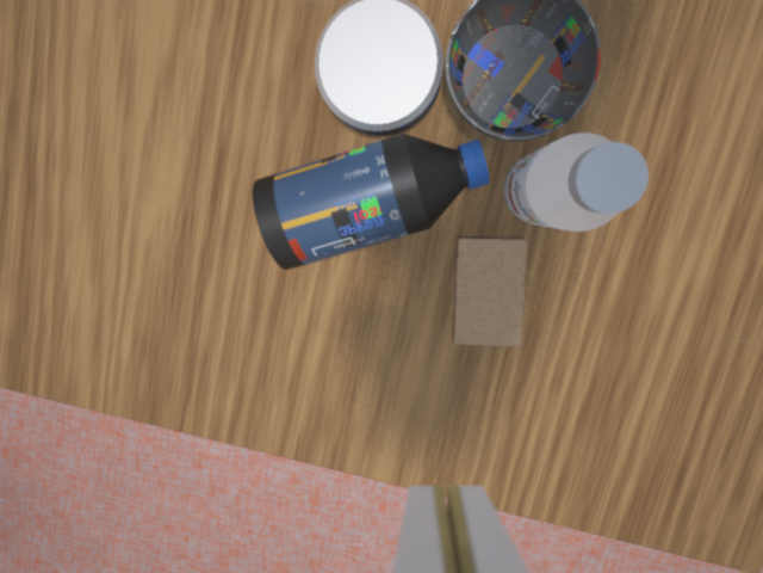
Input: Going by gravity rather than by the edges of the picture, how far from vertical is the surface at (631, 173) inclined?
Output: 90°
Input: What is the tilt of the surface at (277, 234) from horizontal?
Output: 14°
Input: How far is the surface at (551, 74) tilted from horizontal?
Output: 0°
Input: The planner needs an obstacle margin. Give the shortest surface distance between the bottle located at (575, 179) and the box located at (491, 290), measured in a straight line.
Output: 11 mm
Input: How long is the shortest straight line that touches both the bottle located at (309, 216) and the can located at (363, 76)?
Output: 5 mm
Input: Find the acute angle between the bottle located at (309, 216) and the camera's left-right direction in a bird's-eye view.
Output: 16°
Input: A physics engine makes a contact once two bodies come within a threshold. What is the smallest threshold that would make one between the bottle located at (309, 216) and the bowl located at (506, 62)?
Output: 5 mm
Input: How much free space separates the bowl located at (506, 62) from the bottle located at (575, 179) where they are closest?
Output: 7 mm
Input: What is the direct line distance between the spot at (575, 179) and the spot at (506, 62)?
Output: 165 mm
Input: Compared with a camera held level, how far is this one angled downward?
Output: 79°
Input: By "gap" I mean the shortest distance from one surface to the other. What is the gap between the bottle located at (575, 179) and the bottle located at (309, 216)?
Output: 14 mm
